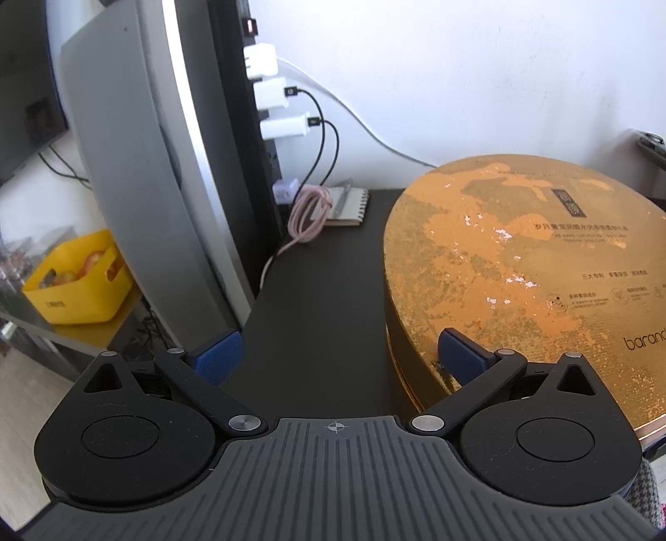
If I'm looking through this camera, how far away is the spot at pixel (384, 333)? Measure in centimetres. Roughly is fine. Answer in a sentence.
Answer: The z-distance from the camera to the spot at pixel (384, 333) is 29 cm.
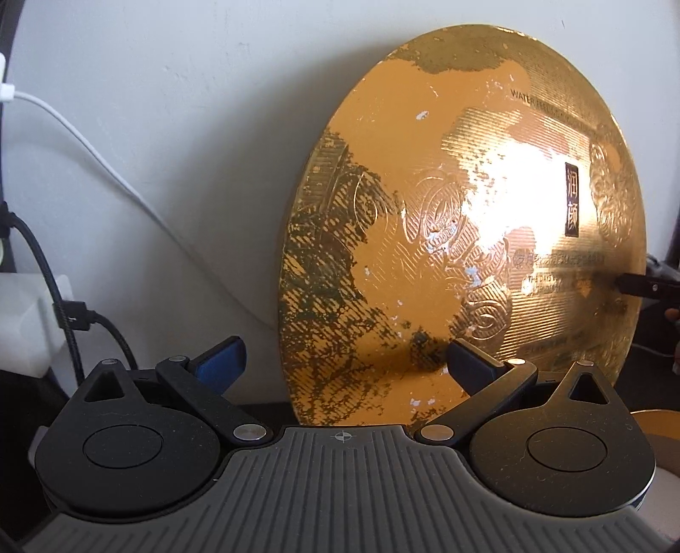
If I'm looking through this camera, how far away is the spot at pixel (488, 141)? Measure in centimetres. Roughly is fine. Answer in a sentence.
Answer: The z-distance from the camera to the spot at pixel (488, 141) is 12 cm.
